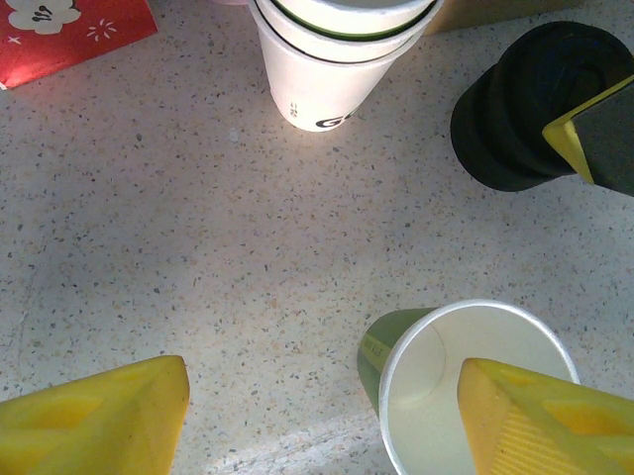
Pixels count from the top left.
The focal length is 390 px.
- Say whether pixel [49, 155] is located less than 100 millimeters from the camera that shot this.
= nope
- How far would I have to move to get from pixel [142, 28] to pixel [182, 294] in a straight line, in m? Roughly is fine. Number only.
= 0.18
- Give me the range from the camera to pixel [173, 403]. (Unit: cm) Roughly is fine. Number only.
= 9
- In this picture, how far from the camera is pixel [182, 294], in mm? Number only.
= 254
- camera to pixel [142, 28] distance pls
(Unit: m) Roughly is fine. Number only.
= 0.26
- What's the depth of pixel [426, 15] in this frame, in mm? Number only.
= 153
